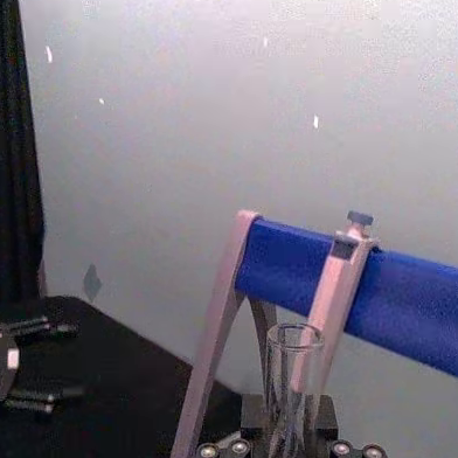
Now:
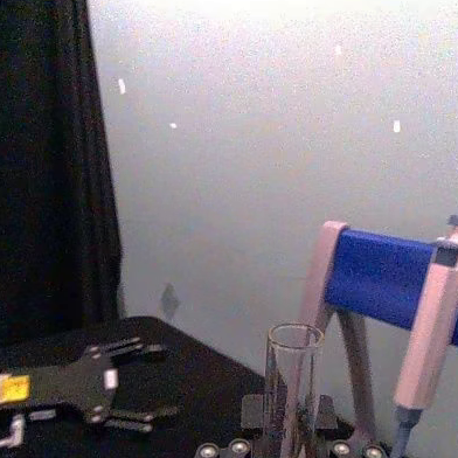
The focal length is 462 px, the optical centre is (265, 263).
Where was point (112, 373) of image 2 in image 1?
[15, 352]
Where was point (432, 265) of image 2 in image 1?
[329, 257]
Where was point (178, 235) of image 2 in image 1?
[103, 215]
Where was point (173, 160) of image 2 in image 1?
[100, 137]
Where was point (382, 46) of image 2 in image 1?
[306, 42]
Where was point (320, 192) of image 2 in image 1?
[243, 180]
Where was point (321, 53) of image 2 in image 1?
[250, 42]
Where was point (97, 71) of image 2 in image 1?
[23, 36]
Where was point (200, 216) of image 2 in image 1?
[126, 197]
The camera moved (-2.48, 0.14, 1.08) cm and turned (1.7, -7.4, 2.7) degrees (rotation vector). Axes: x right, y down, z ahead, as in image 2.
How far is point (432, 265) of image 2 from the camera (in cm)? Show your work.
Match in image 1: (329, 257)
Lens distortion: small
Corrected for the turn = (329, 257) rotated by (-1.7, 7.4, -2.7) degrees = (391, 266)
Disparity in x = 391 - 432 = -41 px
Pixels from centre = 391 - 265 = 126 px
Depth = (focal length × move right - pixels from centre × move ahead) / disparity = (462 × (-2.48) - 126 × 1.08) / (-41) = (-1145.76 - 136.08) / (-41) = -1281.84 / (-41) = 31.3 cm
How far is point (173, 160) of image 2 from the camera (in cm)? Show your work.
Match in image 1: (100, 137)
Lens distortion: small
Corrected for the turn = (100, 137) rotated by (-1.7, 7.4, -2.7) degrees = (160, 162)
Disparity in x = 160 - 173 = -13 px
Pixels from centre = 160 - 265 = -105 px
Depth = (focal length × move right - pixels from centre × move ahead) / disparity = (462 × (-2.48) - (-105) × 1.08) / (-13) = (-1145.76 - (-113.4)) / (-13) = -1032.36 / (-13) = 79.4 cm
